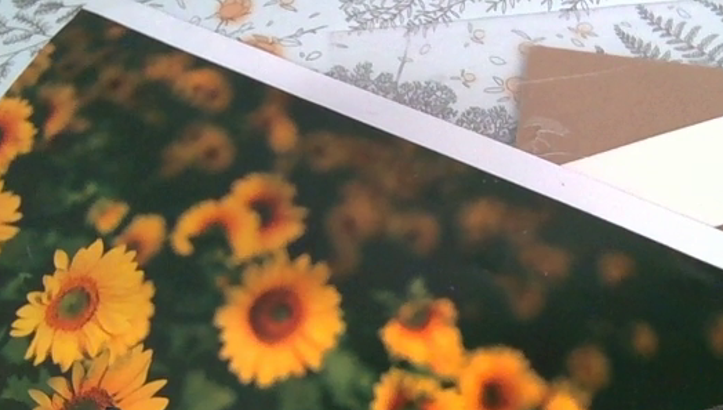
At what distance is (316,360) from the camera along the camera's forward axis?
0.822 ft

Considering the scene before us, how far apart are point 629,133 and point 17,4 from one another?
13.79 inches

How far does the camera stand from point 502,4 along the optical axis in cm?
32.7

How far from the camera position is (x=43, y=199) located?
0.302 m

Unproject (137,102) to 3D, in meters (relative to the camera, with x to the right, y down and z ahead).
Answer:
(-0.117, -0.053, 0.322)

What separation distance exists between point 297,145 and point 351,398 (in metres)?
0.125

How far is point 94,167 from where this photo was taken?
0.307m

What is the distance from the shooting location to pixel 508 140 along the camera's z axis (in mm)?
290

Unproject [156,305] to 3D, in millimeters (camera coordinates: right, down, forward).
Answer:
(-92, 45, 272)

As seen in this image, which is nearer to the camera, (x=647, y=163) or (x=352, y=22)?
(x=647, y=163)

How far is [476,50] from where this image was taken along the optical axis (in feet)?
1.034

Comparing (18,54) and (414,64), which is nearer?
(414,64)

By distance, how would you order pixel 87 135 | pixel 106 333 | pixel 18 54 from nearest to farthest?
pixel 106 333, pixel 87 135, pixel 18 54

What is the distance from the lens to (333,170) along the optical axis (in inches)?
11.38

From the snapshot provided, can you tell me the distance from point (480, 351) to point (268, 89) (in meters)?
0.171

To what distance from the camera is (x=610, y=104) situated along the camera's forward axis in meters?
0.289

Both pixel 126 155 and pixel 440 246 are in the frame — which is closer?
pixel 440 246

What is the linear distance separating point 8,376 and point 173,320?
74 millimetres

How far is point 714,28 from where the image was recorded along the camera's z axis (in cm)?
30.6

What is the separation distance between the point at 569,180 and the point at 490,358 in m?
0.090

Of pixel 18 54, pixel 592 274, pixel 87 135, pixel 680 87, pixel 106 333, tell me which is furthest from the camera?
pixel 18 54

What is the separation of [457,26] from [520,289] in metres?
0.151

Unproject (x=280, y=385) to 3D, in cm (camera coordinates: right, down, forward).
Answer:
(-3.3, 7.5, 24.9)
